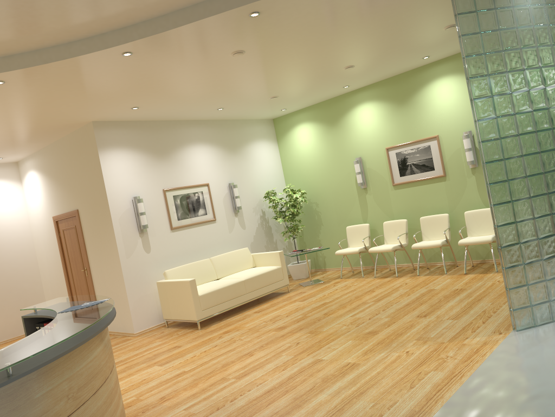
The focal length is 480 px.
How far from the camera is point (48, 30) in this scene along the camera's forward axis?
4.27 meters

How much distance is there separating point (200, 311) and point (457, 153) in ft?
15.6

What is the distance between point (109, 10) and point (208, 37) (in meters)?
1.00

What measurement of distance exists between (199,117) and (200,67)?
2.99 metres

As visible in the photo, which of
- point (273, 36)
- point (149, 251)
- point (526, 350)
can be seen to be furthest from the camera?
point (149, 251)

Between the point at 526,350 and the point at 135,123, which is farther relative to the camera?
the point at 135,123

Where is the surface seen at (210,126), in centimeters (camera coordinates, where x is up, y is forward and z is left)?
(154, 901, 126)

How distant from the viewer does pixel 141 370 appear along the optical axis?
558 centimetres

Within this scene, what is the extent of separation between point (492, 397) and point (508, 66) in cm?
297

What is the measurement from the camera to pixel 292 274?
956cm

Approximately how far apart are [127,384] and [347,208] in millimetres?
5478

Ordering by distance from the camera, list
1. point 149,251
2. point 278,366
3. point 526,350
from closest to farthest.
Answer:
point 526,350
point 278,366
point 149,251

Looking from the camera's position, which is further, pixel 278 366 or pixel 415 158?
pixel 415 158

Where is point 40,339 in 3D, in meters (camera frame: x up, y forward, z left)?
(-0.72, 2.64, 1.30)

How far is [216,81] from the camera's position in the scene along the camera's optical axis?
21.1 feet

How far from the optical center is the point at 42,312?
4.14m

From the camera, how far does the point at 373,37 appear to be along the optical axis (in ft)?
19.3

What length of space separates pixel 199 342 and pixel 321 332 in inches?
66.7

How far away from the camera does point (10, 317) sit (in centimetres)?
905

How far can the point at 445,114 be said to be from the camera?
25.7 feet

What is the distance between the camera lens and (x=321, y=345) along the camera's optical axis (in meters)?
5.21

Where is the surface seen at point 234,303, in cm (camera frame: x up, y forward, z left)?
(-149, 752, 67)

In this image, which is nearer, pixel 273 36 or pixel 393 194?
pixel 273 36
